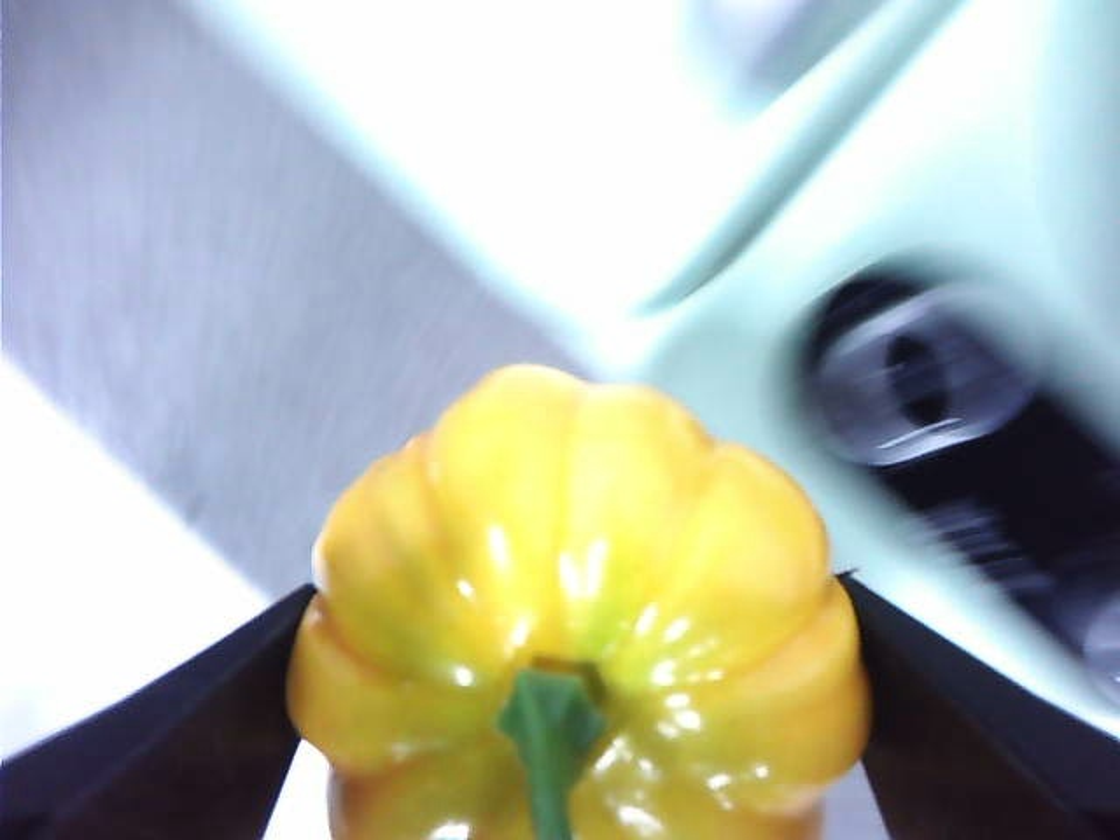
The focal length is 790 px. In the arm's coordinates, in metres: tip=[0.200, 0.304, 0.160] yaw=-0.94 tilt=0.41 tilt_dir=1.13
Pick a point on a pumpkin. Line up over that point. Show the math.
Pumpkin: at (578, 615)
Where the gripper would land: (580, 607)
Error right in the picture ≈ 0.005 m
Error up in the picture ≈ 0.007 m
Picture right, in the arm's axes = (cos(yaw), sin(yaw)) = (cos(-0.94), sin(-0.94)) = (0.590, -0.808)
Picture up, in the arm's axes = (-sin(yaw), cos(yaw)) = (0.808, 0.590)
Move = error right × picture right + error up × picture up = 0.005 × (0.590, -0.808) + 0.007 × (0.808, 0.590) = (0.009, 0.000) m
New position = tip + move = (0.200, 0.304) + (0.009, 0.000) = (0.209, 0.304) m
Distance to move = √(0.009² + 0.000²) = 0.009 m
Lined up already (within 0.02 m)? 0.009 < 0.02, so yes
